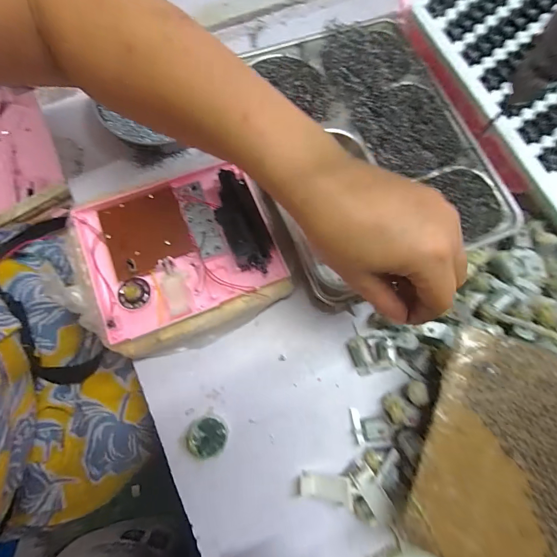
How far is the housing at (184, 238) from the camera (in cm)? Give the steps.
Endpoints: (88, 278), (265, 223)
Real size ≈ 17.5 cm
Apparent size = √((265 − 88)² + (278 − 223)²) = 185 px
Focal length ≈ 330 px
Depth = focal length × real size / apparent size = 330 × 17.5 / 185 = 31.2 cm
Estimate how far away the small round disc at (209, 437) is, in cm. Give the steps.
Endpoints: (184, 437), (228, 437)
Real size ≈ 3.8 cm
Apparent size = 228 − 184 = 44 px
Depth = focal length × real size / apparent size = 330 × 3.8 / 44 = 28.5 cm
